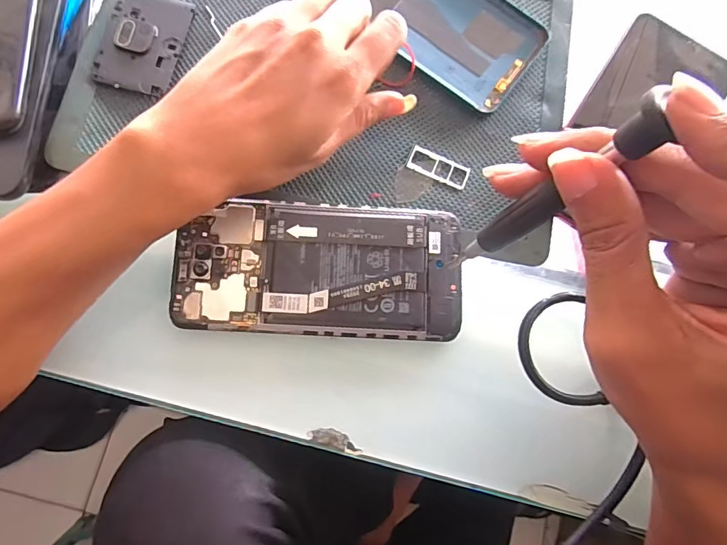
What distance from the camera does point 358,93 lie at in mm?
223

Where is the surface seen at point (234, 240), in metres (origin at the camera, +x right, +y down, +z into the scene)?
(-0.072, -0.018, 0.246)

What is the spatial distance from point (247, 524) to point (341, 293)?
0.124 metres

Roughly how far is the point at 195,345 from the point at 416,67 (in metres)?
0.222

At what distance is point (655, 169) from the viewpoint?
0.457 ft

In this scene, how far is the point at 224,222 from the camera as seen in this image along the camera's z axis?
0.246 meters

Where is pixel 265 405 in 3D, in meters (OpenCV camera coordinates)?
(-0.064, 0.086, 0.286)

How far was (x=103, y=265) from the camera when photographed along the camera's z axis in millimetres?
196

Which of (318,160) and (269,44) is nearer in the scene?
(269,44)

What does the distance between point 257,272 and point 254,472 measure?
0.106 meters

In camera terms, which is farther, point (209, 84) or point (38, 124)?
point (38, 124)

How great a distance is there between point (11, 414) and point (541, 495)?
139.3 centimetres

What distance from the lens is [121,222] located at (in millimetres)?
190

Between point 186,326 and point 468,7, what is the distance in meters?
0.266

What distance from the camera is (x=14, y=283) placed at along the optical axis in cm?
18.2

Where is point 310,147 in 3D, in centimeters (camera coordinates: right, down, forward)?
(-2.7, -6.2, 21.9)

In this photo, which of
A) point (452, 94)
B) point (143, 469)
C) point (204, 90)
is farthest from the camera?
point (452, 94)

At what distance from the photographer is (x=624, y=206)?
0.138 meters

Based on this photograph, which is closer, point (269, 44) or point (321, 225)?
point (269, 44)

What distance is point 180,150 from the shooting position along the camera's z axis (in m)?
0.193

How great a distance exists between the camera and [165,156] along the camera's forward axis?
19.0cm

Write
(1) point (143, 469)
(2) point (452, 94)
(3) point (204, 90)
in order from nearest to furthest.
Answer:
1. (3) point (204, 90)
2. (1) point (143, 469)
3. (2) point (452, 94)

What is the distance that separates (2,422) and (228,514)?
130.2 cm
